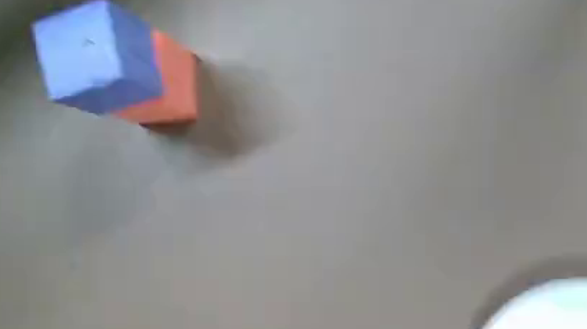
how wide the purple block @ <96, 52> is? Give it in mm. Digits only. 80
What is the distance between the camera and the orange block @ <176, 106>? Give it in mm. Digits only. 463
